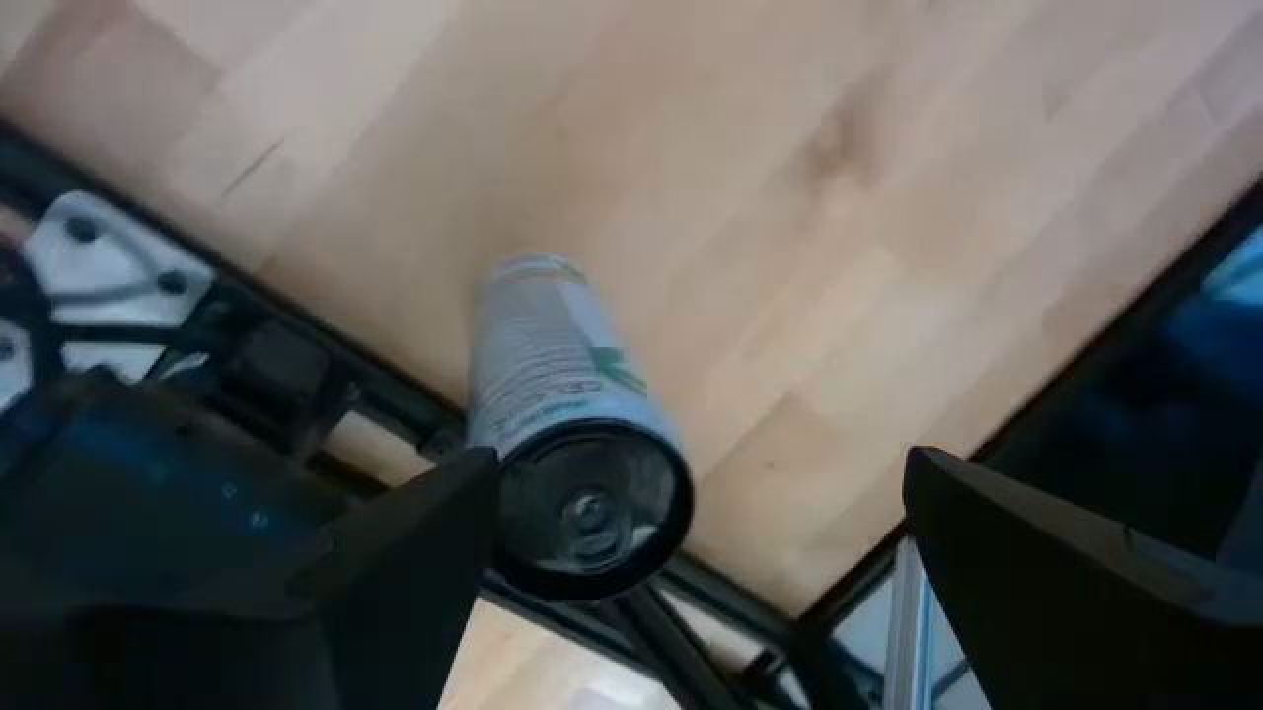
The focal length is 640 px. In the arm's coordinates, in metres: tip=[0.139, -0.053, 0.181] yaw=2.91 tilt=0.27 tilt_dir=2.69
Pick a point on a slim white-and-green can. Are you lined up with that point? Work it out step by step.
Slim white-and-green can: pixel (563, 426)
Where the gripper would land: (545, 238)
Offset right in the picture ≈ -0.017 m (measured parallel to the ground, though from here the point appears right of the landing spot)
Offset up in the picture ≈ -0.009 m
Picture right, in the arm's axes = (cos(yaw), sin(yaw)) = (cos(2.91), sin(2.91)) = (-0.973, 0.230)
Picture up, in the arm's axes = (-sin(yaw), cos(yaw)) = (-0.230, -0.973)
Move = offset right · picture right + offset up · picture up = -0.017 · (-0.973, 0.230) + (-0.009) · (-0.230, -0.973) = (0.019, 0.005) m
Target = tip + move = (0.139, -0.053) + (0.019, 0.005) = (0.158, -0.048) m
Distance to move = √(0.019² + 0.005²) = 0.01965 m
Lined up (within 0.02 m)? 0.01965 < 0.02, so yes
